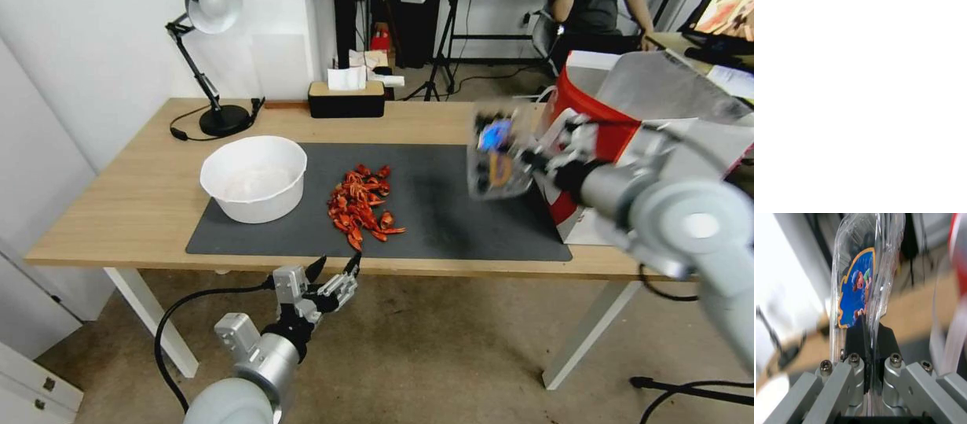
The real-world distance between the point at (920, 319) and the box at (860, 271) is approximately 437 mm.
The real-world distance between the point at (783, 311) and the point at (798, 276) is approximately 264 mm.
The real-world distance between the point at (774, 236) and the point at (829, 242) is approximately 268 mm.
